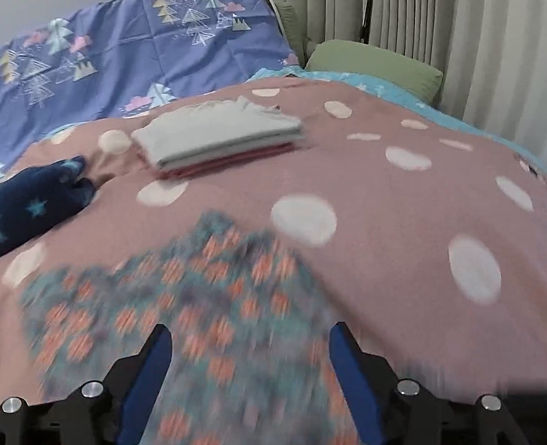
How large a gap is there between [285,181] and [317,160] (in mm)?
70

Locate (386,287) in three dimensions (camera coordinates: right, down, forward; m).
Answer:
(0.095, 0.052, 0.239)

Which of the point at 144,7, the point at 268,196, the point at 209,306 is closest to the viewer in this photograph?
the point at 209,306

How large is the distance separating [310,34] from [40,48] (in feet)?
3.94

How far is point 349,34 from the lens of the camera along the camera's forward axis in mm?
1168

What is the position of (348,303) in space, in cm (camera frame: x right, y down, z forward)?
(6.0, 6.2, 23.0)

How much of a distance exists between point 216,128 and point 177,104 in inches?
15.01

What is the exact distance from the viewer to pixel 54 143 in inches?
21.84

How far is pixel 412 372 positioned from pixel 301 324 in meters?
0.09

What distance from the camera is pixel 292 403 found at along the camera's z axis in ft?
0.51

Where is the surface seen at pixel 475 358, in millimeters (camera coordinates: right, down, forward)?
(163, 102, 185)

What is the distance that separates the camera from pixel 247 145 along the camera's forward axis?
0.41 metres

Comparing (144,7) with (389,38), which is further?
(389,38)

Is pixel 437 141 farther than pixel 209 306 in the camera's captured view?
Yes

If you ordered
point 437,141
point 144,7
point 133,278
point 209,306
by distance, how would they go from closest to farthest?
point 209,306 < point 133,278 < point 437,141 < point 144,7

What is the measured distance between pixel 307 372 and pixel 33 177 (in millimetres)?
407

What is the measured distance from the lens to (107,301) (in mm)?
214

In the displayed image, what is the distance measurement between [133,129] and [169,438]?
0.61 meters

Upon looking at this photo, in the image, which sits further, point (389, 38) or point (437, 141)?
point (389, 38)

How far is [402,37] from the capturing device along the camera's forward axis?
953mm

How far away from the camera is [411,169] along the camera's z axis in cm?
36.6

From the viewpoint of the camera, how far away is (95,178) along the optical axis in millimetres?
503

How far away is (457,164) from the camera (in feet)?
1.29
